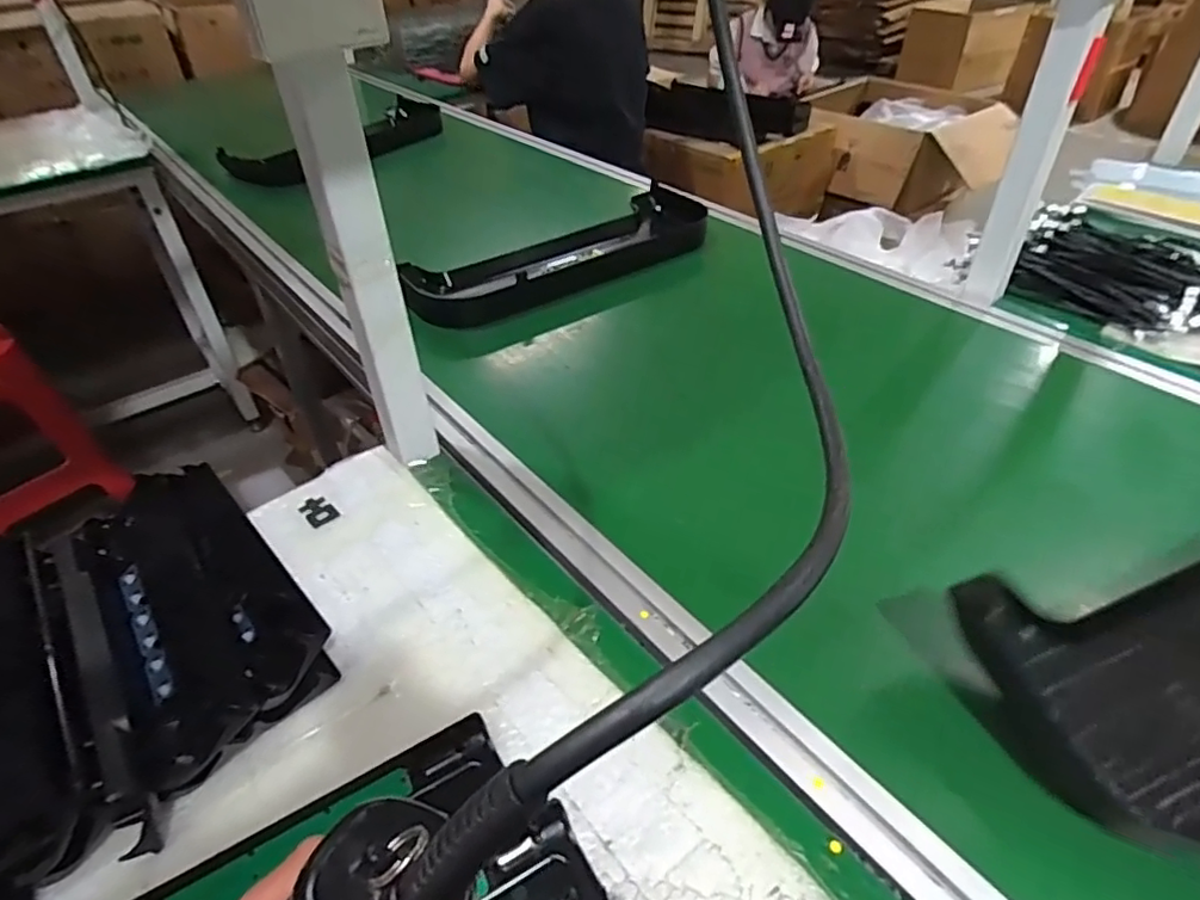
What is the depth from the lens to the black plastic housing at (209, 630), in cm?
48.6
